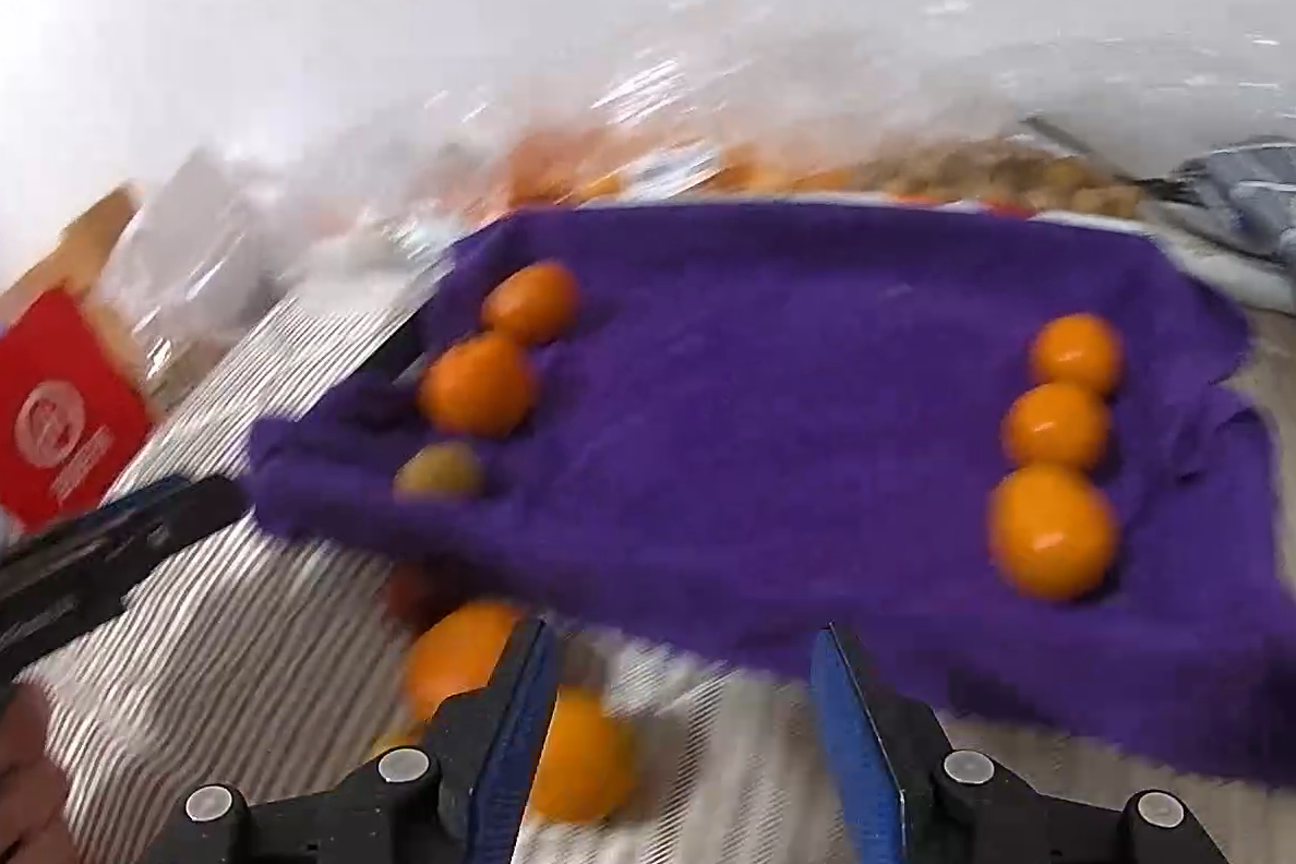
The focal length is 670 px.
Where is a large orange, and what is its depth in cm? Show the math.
Location: (478, 391)
Edges: (440, 429), (521, 348)
Size in pixels = √((521 − 440)² + (429 − 348)²) = 115 px
True size ≈ 4.4 cm
Distance from the camera = focal length × true size ÷ size in pixels = 670 × 4.4 ÷ 115 = 25.6 cm
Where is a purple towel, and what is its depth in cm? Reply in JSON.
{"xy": [756, 450], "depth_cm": 22.6}
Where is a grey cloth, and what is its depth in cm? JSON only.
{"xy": [1228, 194], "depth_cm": 23.3}
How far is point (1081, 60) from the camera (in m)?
0.251
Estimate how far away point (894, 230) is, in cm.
27.7
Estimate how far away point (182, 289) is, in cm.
48.7
